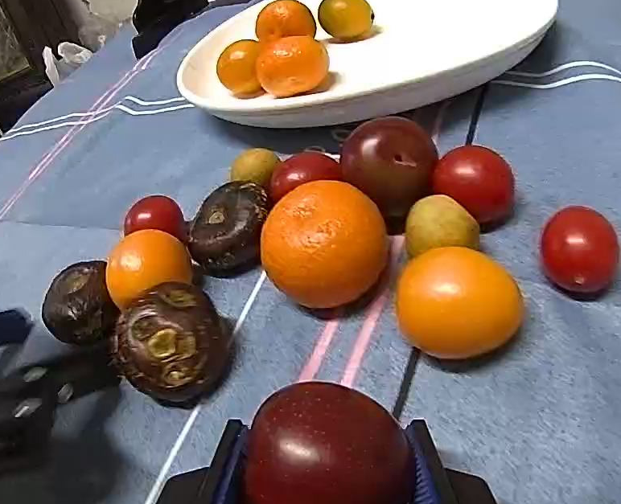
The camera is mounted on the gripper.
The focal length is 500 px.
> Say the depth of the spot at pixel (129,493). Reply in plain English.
Looks like 14.9 cm.
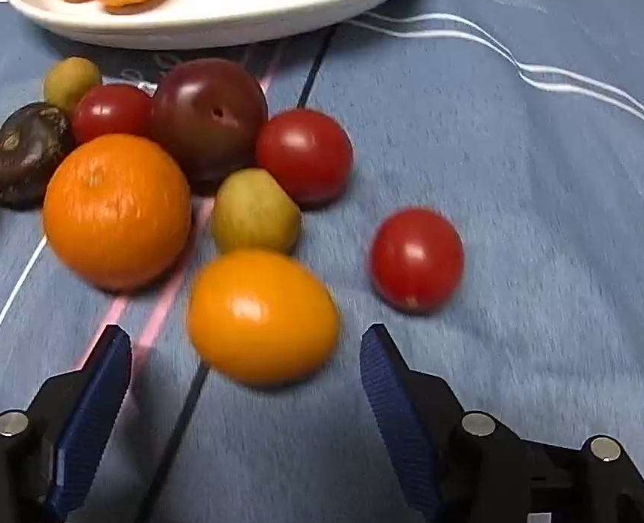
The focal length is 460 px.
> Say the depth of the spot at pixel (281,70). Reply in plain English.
Looks like 18.9 cm.
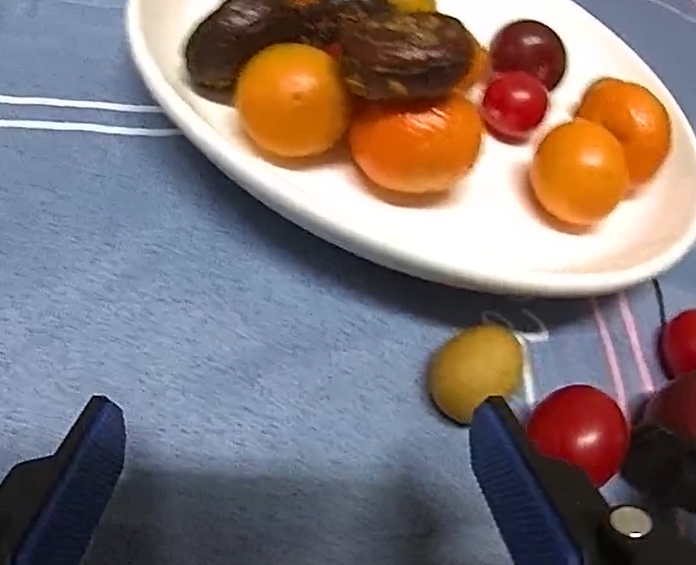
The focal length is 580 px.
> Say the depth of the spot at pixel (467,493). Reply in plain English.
Looks like 14.6 cm.
